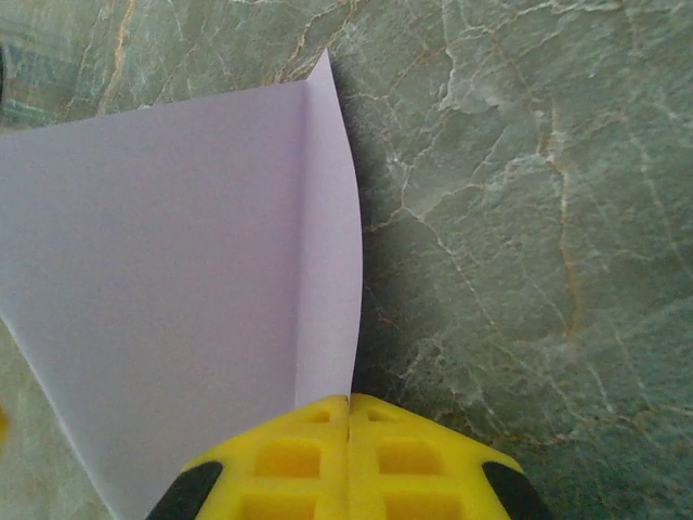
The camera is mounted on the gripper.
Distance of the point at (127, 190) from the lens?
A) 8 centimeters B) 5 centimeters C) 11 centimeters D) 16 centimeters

C)

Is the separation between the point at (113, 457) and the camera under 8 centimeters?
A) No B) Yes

A)

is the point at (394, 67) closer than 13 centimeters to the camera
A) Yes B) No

A)

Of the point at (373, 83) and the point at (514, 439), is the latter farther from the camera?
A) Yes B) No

B)

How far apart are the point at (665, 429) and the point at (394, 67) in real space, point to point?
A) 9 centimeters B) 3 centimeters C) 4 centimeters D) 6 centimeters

A)

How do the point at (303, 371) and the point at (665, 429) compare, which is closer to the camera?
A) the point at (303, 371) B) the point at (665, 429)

B)

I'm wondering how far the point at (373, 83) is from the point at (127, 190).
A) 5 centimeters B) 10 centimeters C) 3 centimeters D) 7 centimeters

D)

